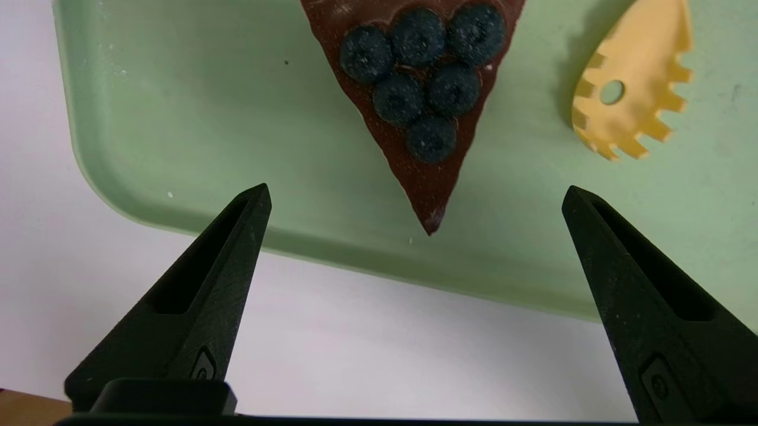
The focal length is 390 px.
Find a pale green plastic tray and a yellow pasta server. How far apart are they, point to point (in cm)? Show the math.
Pale green plastic tray: at (178, 148), depth ≈ 18.1 cm
Yellow pasta server: at (633, 100), depth ≈ 15.3 cm
Gap in the image plane ≈ 19.8 cm
Depth gap = 18.1 - 15.3 = 2.8 cm
Distance = √(gap in the image plane² + depth gap²) = √(19.8² + 2.8²) = 20.0 cm
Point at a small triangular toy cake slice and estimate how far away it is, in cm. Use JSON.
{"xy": [417, 100], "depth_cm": 11.6}
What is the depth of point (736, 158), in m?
0.16
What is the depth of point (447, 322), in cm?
21.1
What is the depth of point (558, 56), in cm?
15.3
